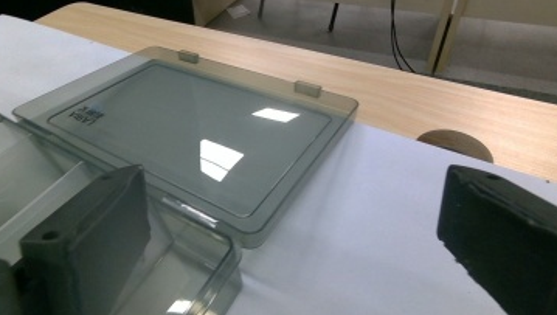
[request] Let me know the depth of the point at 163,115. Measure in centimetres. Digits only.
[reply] 25.0
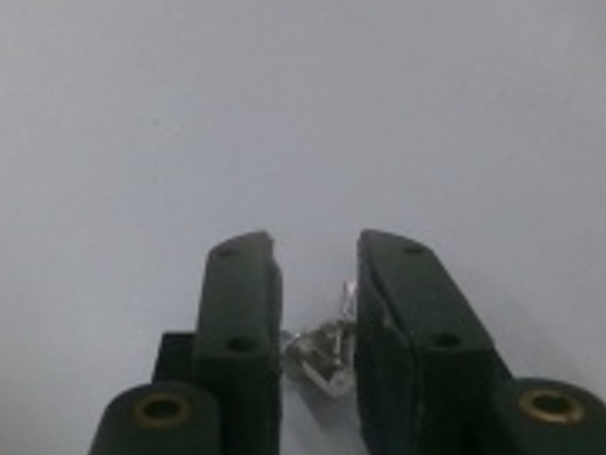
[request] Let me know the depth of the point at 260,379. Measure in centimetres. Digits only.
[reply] 7.6
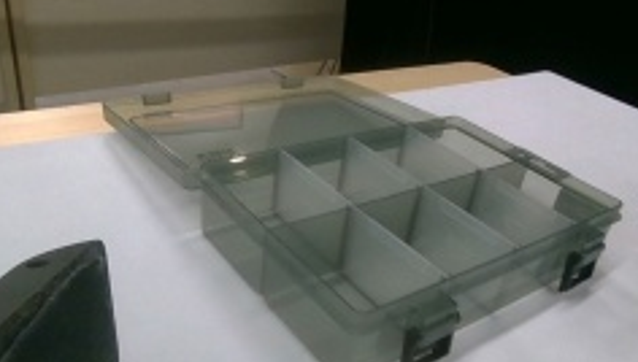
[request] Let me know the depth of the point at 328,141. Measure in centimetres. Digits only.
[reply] 34.5
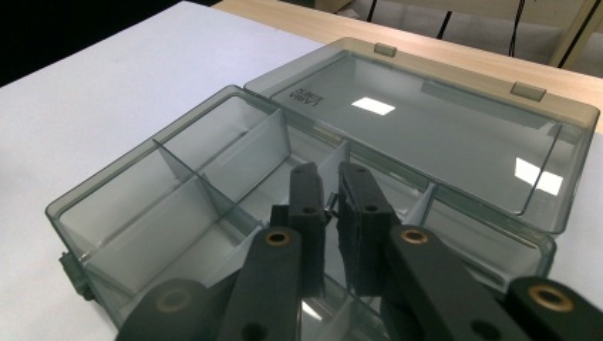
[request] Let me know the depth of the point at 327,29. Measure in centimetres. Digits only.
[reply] 38.6
